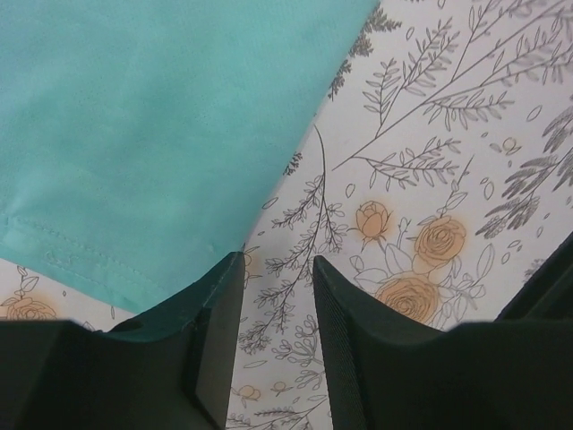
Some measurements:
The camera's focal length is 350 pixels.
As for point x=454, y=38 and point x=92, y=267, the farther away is point x=92, y=267.
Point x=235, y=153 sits 16.0 cm from the camera.
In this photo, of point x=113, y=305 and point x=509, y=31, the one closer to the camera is point x=509, y=31.
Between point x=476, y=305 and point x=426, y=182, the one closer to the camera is point x=426, y=182.
